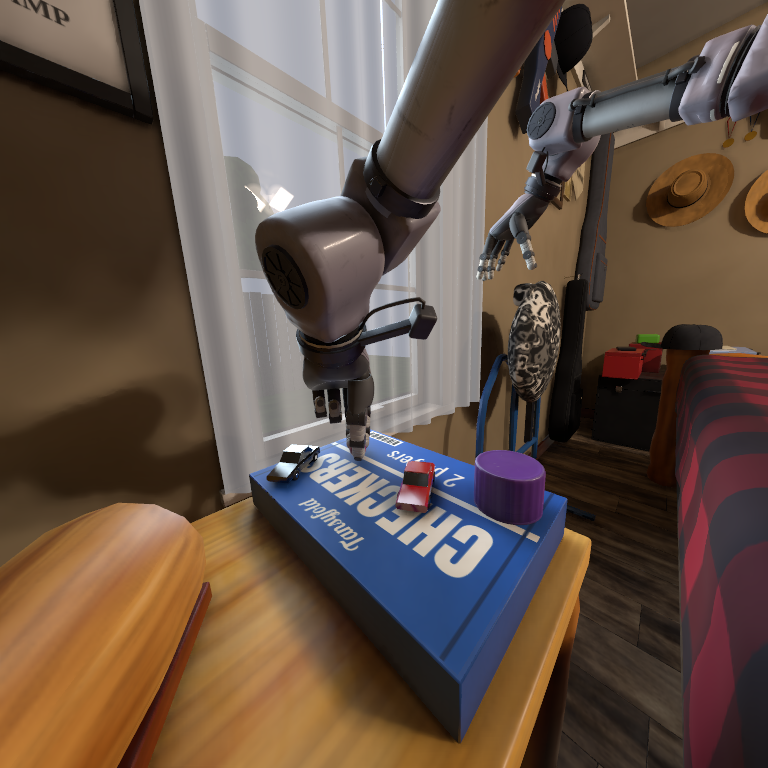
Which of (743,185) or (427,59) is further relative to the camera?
(743,185)

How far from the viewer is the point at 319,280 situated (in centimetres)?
17.4

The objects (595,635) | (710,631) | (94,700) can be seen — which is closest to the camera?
(94,700)

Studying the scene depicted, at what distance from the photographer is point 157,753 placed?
0.448 feet

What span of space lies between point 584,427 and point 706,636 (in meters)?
2.262

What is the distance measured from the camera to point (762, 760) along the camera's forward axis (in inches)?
5.53

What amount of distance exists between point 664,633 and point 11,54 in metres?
1.552

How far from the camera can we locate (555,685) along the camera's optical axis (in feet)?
0.858

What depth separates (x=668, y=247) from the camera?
185.6 centimetres

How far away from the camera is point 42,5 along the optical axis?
0.276 m

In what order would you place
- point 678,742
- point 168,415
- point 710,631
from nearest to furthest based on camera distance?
point 710,631
point 168,415
point 678,742

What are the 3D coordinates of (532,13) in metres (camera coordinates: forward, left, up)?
(0.112, -0.061, 0.151)

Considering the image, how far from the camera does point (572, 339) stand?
165.7cm

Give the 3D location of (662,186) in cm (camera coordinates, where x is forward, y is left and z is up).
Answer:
(182.0, -184.8, 131.1)

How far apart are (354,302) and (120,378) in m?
0.351

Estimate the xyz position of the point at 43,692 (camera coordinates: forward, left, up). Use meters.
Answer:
(0.096, 0.120, -0.108)

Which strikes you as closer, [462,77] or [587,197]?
[462,77]

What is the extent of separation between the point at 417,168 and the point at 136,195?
1.283 ft

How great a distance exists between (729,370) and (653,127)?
202.5cm

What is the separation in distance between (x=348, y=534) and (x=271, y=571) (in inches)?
3.21

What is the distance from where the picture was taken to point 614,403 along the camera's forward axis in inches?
70.77

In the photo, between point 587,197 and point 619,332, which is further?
point 619,332

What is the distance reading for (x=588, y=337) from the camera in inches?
88.64
